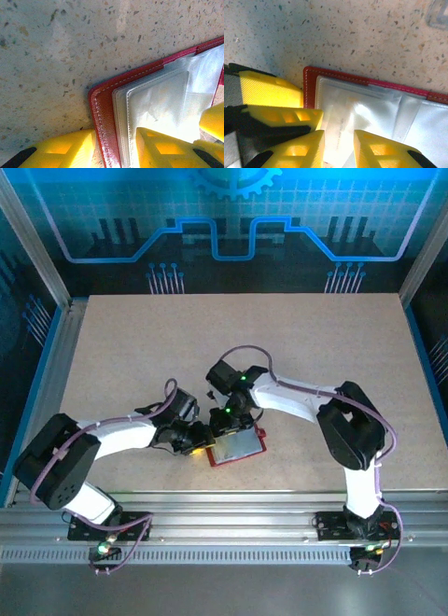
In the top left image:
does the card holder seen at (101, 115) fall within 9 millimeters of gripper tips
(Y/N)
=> N
